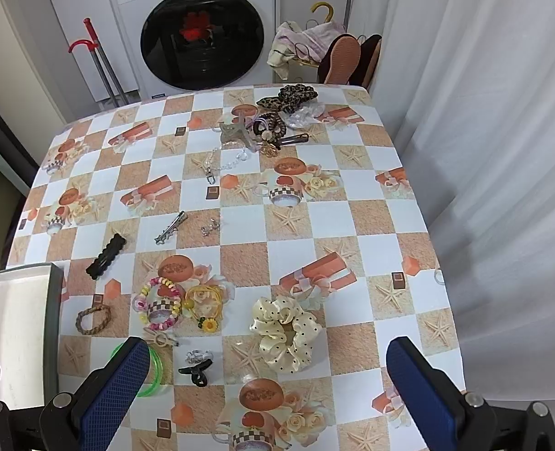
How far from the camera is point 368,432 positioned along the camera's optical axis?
10.30 inches

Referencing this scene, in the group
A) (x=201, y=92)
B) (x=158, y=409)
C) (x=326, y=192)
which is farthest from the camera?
(x=201, y=92)

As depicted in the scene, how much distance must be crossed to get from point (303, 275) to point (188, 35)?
1.03 m

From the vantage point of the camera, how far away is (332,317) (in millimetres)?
344

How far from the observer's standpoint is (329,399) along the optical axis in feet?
0.95

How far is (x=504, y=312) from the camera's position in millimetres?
387

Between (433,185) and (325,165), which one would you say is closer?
(325,165)

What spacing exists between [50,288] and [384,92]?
3.138 feet

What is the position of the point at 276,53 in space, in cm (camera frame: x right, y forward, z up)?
(0.2, 84.6, 60.0)

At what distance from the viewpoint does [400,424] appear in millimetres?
263

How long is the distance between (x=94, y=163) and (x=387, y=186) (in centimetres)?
56.3

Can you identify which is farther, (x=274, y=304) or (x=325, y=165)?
(x=325, y=165)

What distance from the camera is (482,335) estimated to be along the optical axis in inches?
17.18

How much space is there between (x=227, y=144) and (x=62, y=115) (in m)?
0.82

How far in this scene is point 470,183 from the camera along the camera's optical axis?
0.49 metres

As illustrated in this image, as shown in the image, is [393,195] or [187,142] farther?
[187,142]

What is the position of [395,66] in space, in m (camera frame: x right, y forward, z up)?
(0.344, 0.678, 0.476)

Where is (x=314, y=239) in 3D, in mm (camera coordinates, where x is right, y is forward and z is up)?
(53, 400, -19)

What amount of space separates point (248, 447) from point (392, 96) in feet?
2.99

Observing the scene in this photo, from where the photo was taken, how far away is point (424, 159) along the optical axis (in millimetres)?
619

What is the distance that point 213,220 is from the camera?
412mm

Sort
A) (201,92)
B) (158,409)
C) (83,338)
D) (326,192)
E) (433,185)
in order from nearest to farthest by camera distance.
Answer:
(158,409)
(83,338)
(326,192)
(201,92)
(433,185)

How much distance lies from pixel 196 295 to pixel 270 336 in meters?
0.12
